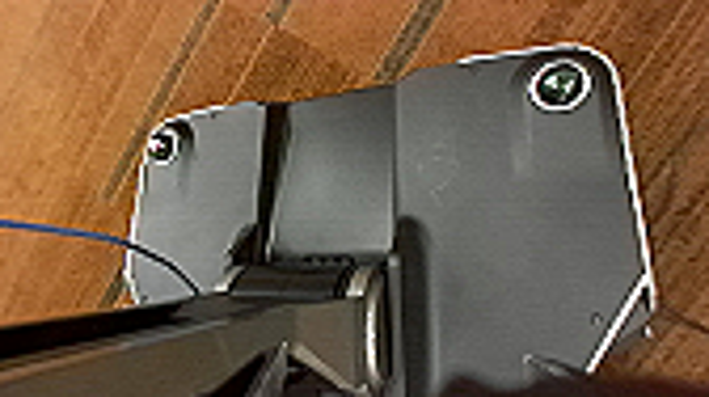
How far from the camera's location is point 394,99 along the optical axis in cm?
51.5

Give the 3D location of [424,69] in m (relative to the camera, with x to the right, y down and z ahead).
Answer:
(0.087, -0.158, 0.469)

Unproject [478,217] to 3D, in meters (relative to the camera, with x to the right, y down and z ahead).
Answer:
(0.132, 0.020, 0.403)

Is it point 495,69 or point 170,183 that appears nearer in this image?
point 495,69

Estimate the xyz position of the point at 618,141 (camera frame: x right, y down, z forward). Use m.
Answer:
(0.258, -0.056, 0.372)

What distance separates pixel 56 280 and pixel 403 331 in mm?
1120

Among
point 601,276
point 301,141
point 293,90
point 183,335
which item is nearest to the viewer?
point 183,335

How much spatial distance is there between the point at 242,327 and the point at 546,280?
29.8cm

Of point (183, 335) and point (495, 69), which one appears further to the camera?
point (495, 69)

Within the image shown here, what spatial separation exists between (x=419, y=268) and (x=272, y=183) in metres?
0.240

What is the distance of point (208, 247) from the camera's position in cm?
52.1

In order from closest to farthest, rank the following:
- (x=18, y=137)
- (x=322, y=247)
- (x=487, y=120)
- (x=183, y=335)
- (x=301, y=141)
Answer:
(x=183, y=335)
(x=487, y=120)
(x=322, y=247)
(x=301, y=141)
(x=18, y=137)

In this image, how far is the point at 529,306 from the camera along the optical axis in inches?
14.71

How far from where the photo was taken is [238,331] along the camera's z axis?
210 millimetres

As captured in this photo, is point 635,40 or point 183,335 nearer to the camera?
point 183,335

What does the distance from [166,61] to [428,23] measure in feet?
2.189

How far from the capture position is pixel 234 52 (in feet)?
2.941

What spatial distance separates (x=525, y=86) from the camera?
410 mm

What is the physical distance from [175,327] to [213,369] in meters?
0.029

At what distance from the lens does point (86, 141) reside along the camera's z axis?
1.049 m

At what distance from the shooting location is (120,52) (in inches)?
40.14

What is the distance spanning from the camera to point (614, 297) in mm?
351

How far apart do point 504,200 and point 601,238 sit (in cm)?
9.4
